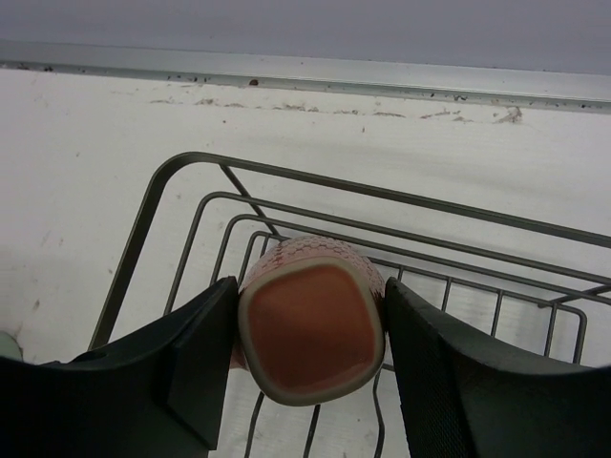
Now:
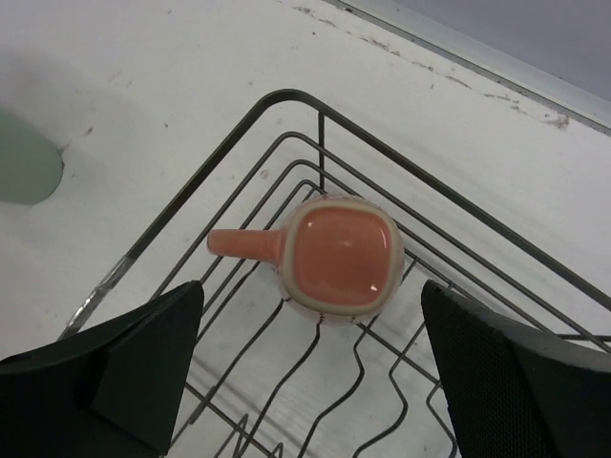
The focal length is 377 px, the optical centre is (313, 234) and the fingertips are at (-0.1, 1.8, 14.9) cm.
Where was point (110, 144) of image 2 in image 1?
[61, 311]
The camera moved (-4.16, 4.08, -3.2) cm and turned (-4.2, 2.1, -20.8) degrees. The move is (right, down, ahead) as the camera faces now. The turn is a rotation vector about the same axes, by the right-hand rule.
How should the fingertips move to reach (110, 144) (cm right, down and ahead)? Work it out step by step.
In image 1: (61, 311)
Lens distortion: small
With the camera's turn undone = (61, 311) rotated by (4.2, -2.1, 20.8) degrees = (35, 186)
Parallax in x = 35 - 110 = -75 px
Pixels from centre = 35 - 313 = -278 px
Depth = (focal length * move right - pixels from centre * move ahead) / parallax = (377 * (-4.16) - (-278) * (-3.2)) / (-75) = (-1568.32 - 889.6) / (-75) = -2457.92 / (-75) = 32.8 cm
Right of the camera: about -17.9 cm
Down from the camera: about -8.0 cm
From the fingertips = (right, down, depth) - fingertips = (-17.9, -8.0, 32.8) - (-0.1, 1.8, 14.9) = (-17.8, -9.8, 17.9) cm
Between the fingers? no
